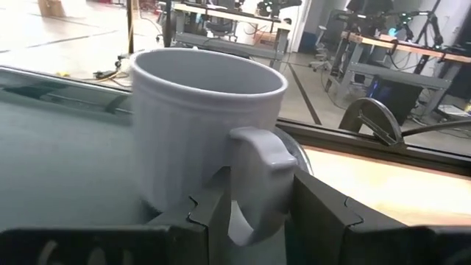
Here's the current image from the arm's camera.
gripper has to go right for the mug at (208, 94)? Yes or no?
no
